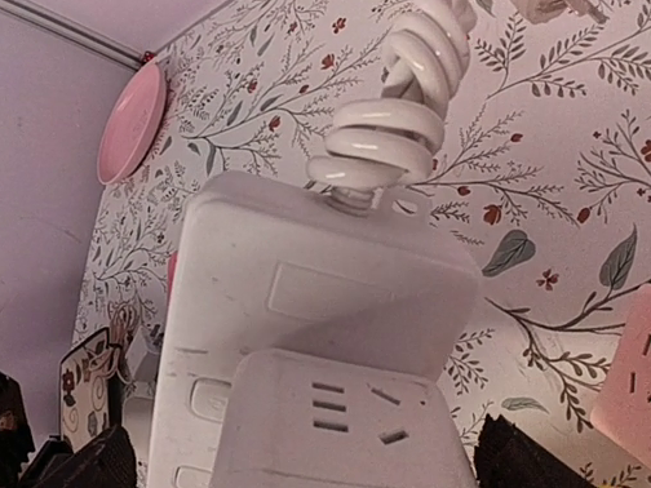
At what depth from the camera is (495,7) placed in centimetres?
25.7

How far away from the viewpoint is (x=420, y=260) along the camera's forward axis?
10.5 centimetres

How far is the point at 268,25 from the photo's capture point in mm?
445

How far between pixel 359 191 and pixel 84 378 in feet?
1.940

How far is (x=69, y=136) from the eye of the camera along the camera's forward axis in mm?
684

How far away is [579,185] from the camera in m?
0.203

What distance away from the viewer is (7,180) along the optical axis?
0.601 meters

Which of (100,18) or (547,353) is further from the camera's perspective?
(100,18)

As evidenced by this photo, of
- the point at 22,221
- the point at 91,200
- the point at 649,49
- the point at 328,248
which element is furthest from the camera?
the point at 91,200

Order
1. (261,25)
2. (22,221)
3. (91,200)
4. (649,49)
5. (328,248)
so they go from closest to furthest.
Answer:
(328,248)
(649,49)
(261,25)
(22,221)
(91,200)

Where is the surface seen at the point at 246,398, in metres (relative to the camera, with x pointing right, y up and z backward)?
(-0.016, -0.032, -0.087)

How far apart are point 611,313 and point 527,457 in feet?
0.466

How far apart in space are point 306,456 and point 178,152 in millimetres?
493

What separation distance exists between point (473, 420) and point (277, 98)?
319 mm

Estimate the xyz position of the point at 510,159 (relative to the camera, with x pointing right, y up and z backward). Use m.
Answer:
(0.106, 0.047, -0.233)

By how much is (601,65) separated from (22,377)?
0.862m

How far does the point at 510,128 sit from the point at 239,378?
0.701ft

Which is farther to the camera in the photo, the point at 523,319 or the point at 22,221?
the point at 22,221

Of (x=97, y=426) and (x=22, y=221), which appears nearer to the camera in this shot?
(x=97, y=426)

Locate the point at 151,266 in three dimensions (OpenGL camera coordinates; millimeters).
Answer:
(-201, -27, -484)

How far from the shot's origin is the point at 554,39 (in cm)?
22.4

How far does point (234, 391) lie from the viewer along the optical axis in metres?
0.091

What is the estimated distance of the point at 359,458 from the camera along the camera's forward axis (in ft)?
0.249
